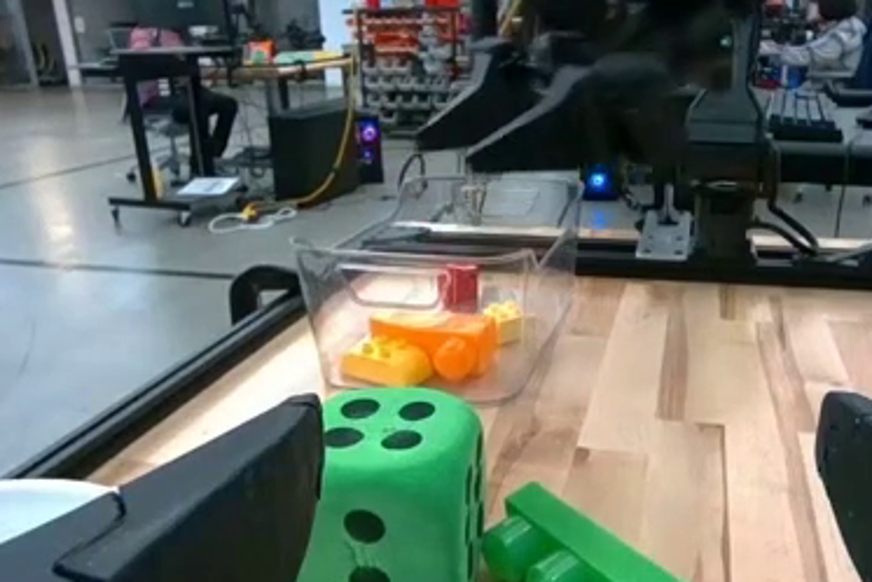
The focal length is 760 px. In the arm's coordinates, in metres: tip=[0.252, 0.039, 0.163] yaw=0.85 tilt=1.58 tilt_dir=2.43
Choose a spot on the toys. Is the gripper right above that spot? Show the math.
Toys: at (550, 569)
Spot straight below the gripper: below the image
Error right in the image ≈ 0.001 m
Error up in the image ≈ 0.164 m
Image right, in the arm's axes = (cos(yaw), sin(yaw)) = (cos(0.85), sin(0.85)) = (0.660, 0.751)
Image up, in the arm's axes = (-sin(yaw), cos(yaw)) = (-0.751, 0.660)
Move = error right × image right + error up × image up = 0.001 × (0.660, 0.751) + 0.164 × (-0.751, 0.660) = (-0.123, 0.109) m
Target = tip + move = (0.252, 0.039) + (-0.123, 0.109) = (0.129, 0.148) m
Distance to move = √((-0.123)² + 0.109²) = 0.164 m
Lined up (within 0.02 m)? 0.164 ≥ 0.02, so no
